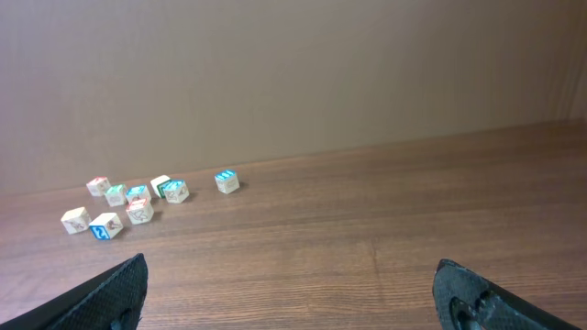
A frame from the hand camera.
Is the blue-edged cube seen at (176, 191) narrow enough for fingers limited to a 19 mm opening? (Y/N) -> N
Tell me which way the blue-edged cube seen at (176, 191) should move sideways to be centred in the frame. -> right
How must the pale cube seen at (106, 225) translate in the camera frame (left/right, up/down, forward/back) to arrive where the blue-edged cube seen at (176, 191) is? Report lengths in millimeters. -> 84 mm to the right, then 48 mm up, then 68 mm forward
